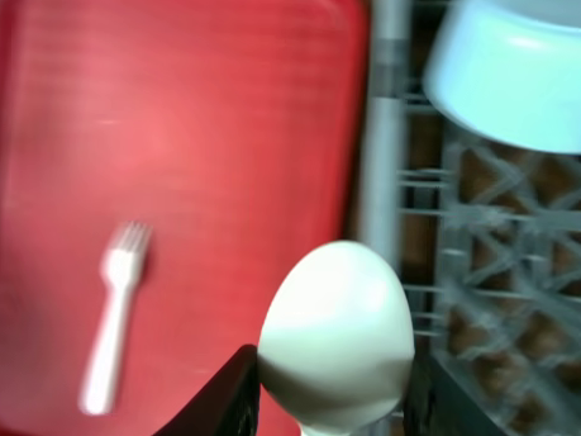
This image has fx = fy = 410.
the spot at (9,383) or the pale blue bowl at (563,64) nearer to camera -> pale blue bowl at (563,64)
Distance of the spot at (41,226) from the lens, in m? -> 0.357
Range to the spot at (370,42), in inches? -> 11.3
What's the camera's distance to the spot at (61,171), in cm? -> 35.2
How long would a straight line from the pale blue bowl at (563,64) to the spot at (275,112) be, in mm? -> 196
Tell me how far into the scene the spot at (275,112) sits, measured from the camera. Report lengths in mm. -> 311
